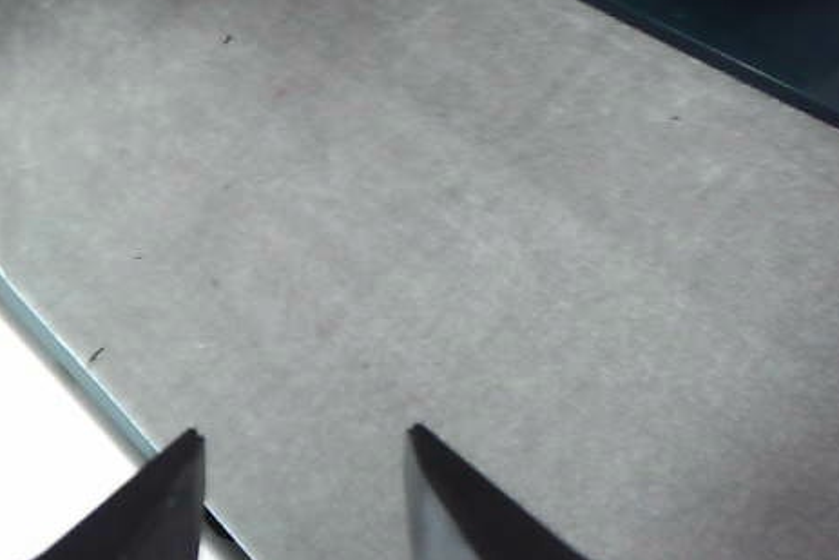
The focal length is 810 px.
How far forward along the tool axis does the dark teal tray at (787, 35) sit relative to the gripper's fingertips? 204 millimetres
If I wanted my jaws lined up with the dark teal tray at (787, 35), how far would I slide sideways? right by 177 millimetres
